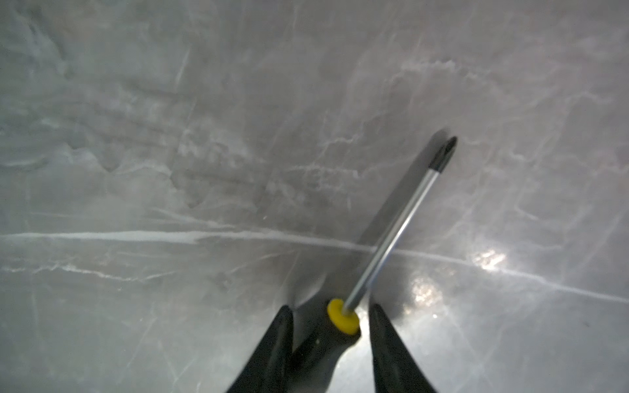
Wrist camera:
Q: Find the distance between the shaft and the camera. Write "None" for anything that's not in the picture.
A: 0.088 meters
Q: What's the depth to pixel (190, 152)?
A: 0.092 meters
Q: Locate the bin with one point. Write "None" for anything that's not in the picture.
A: None
